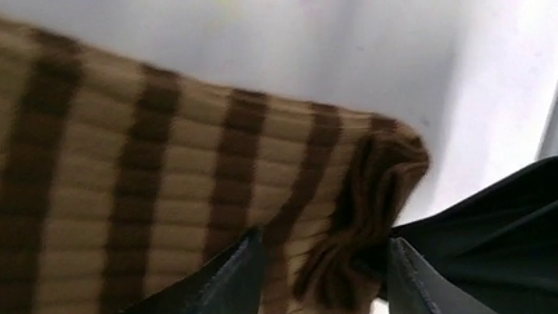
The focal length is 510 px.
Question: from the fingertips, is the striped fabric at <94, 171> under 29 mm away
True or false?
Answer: False.

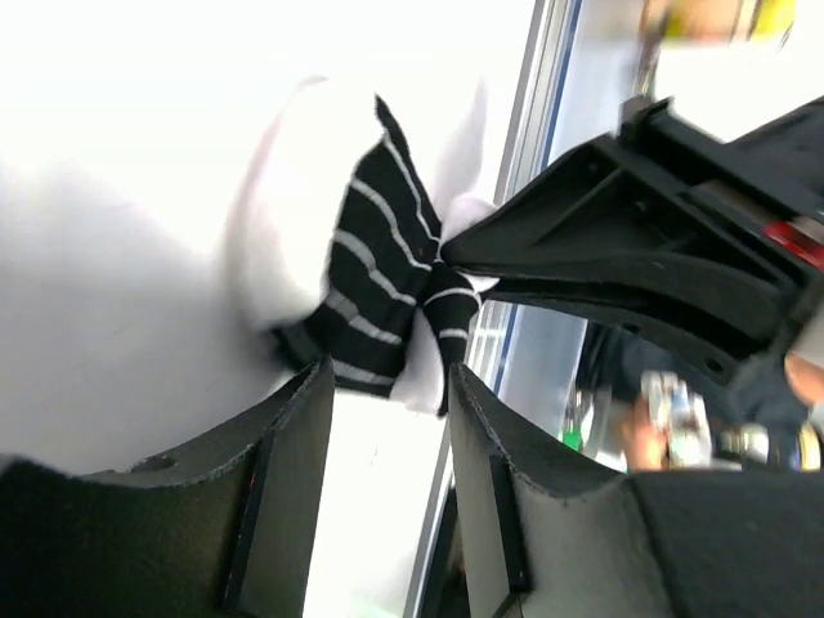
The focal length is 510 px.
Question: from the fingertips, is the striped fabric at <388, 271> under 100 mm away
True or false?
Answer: True.

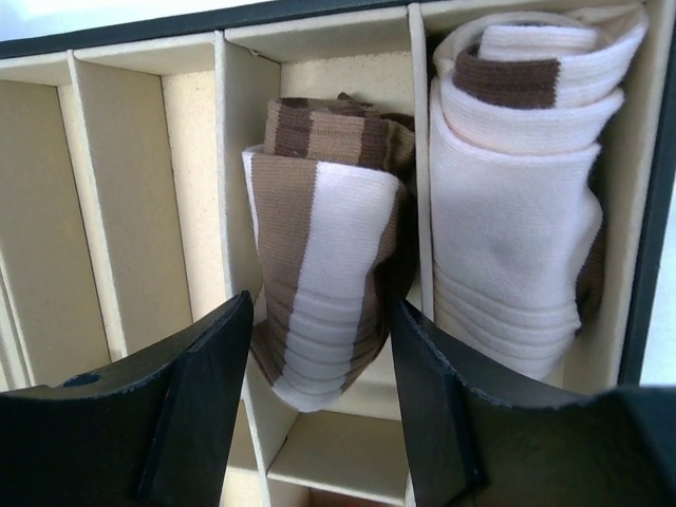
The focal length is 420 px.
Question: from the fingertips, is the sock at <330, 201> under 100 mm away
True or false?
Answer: True.

